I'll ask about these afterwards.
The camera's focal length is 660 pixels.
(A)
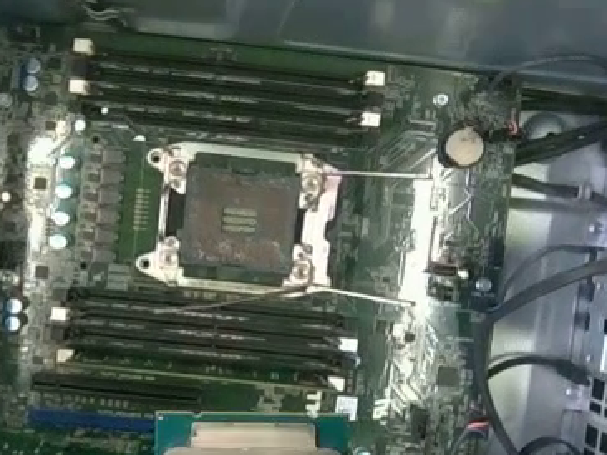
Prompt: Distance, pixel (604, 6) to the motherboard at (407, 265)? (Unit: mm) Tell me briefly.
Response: roughly 159 mm

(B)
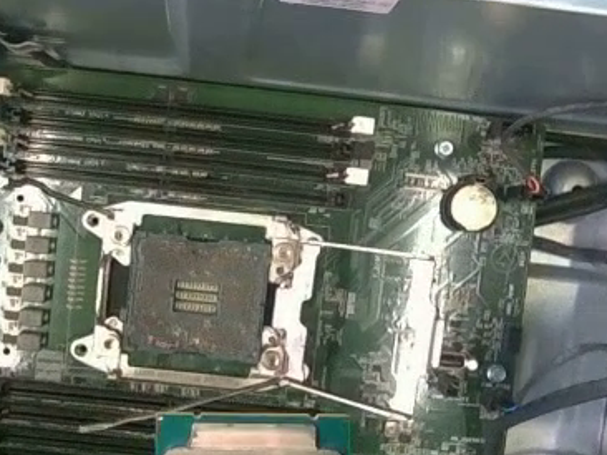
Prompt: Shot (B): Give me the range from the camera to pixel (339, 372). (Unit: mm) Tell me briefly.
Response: Depth: 293 mm.

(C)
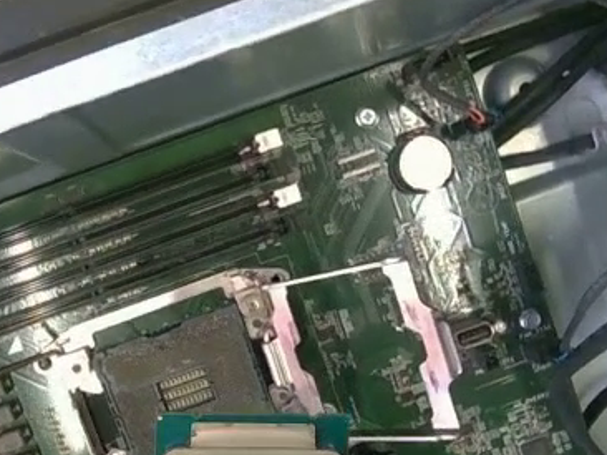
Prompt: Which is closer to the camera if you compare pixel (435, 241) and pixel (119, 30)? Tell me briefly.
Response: Pretty sure it's pixel (119, 30).

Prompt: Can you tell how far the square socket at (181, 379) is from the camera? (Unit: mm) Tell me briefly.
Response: Estimated at 247 mm.

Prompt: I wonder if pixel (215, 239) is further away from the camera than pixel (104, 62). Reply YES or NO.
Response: YES

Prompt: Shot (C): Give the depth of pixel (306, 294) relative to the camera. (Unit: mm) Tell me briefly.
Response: Maybe 257 mm.

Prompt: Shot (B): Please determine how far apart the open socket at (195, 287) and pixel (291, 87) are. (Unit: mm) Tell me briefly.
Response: Looks like 95 mm.

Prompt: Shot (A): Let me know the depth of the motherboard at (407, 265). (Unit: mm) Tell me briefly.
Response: 366 mm, roughly.

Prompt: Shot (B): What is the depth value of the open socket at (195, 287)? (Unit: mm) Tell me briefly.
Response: Approximately 279 mm.

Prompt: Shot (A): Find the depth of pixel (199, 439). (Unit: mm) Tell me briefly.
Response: Pixel (199, 439) sits about 144 mm away.

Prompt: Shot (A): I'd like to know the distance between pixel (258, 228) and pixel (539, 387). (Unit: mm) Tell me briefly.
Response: I get 188 mm.

